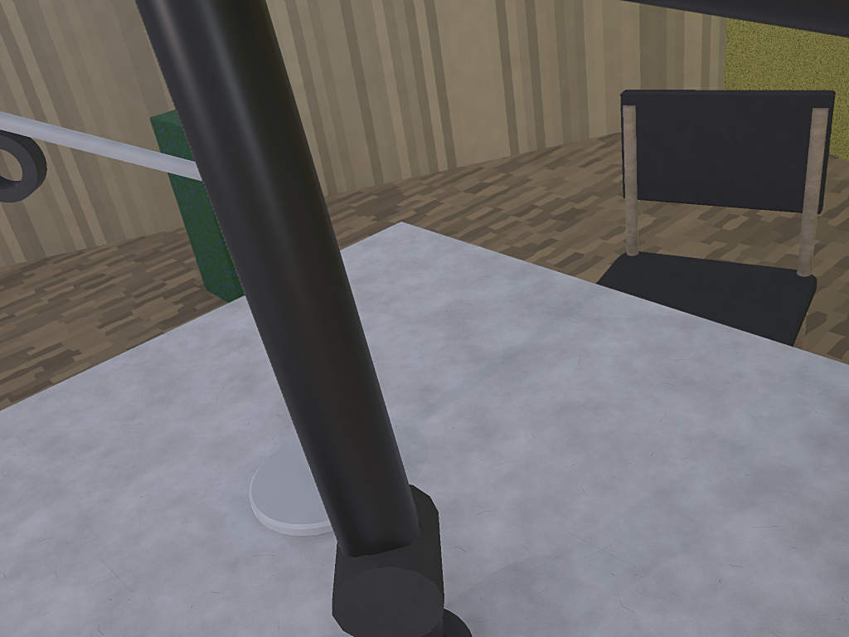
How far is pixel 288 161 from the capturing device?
0.343 m

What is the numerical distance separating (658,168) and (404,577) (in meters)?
1.476

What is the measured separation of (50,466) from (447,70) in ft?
10.720

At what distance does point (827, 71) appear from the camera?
331.3cm

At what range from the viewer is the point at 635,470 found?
0.705 m

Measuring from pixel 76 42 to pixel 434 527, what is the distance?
11.572 ft

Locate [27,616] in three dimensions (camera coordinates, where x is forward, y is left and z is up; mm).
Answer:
(663, 339, -255)

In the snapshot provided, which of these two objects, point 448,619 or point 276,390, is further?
point 276,390

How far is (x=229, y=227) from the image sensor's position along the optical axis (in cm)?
35.5

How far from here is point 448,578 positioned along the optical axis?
0.630m

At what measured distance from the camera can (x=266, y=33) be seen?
32.5 centimetres

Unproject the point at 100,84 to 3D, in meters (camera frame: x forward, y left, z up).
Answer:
(3.478, 1.453, 1.051)

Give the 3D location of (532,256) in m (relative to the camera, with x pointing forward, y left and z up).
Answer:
(2.981, -0.416, 0.238)

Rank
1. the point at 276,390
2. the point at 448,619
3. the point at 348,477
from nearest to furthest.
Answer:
the point at 348,477 → the point at 448,619 → the point at 276,390

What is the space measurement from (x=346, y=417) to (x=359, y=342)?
0.132 ft

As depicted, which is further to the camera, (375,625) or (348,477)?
(375,625)

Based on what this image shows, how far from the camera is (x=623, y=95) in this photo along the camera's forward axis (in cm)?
169.5

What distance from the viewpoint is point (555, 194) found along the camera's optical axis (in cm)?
349.0

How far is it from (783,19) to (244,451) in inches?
26.76

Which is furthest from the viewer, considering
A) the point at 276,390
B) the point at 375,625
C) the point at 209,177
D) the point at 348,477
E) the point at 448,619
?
the point at 276,390

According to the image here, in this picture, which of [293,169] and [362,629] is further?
[362,629]

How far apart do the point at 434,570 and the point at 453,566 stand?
0.623ft

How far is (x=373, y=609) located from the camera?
18.06 inches
